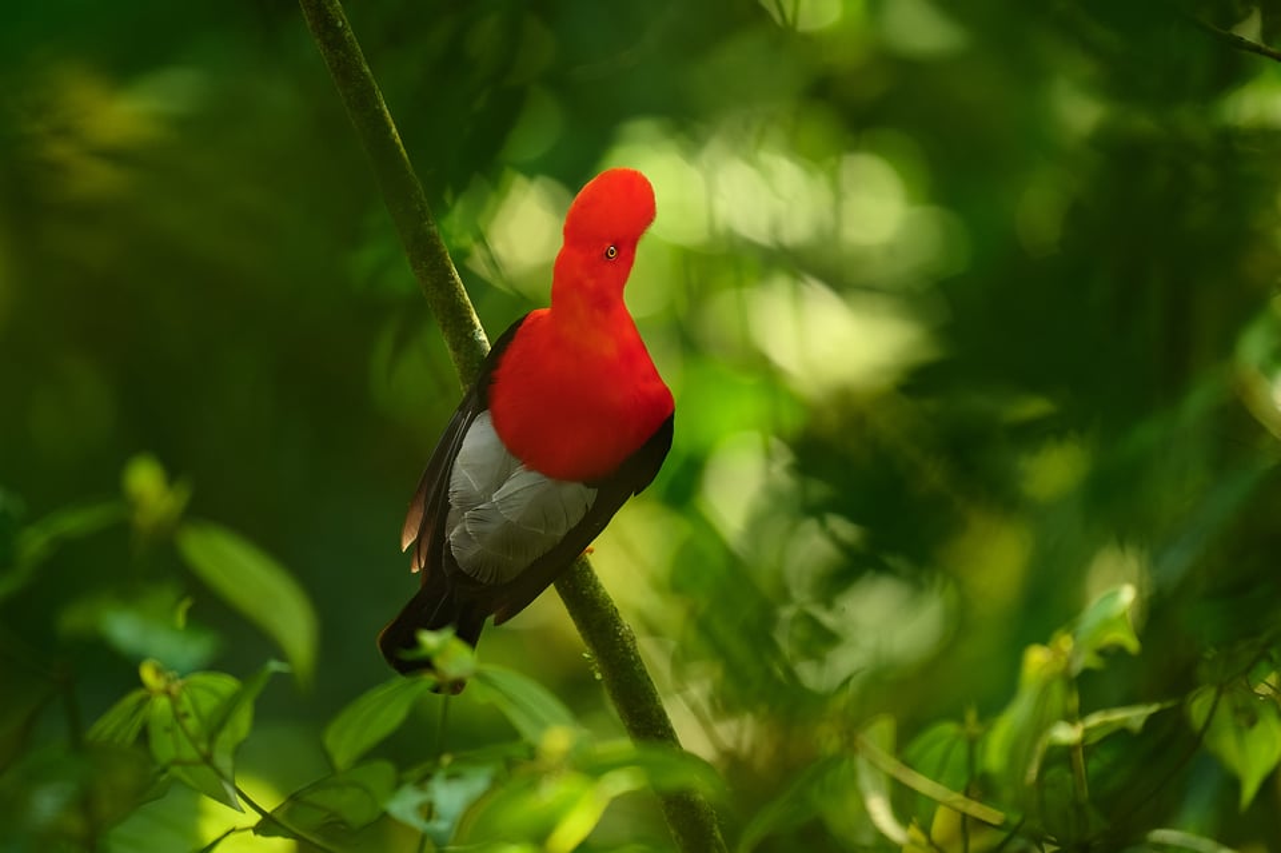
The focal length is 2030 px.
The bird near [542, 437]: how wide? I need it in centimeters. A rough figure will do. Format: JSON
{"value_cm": 11}
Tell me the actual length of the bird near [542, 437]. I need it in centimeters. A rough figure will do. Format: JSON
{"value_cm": 30}
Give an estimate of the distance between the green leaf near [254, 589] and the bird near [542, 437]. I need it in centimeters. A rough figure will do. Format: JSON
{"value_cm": 19}
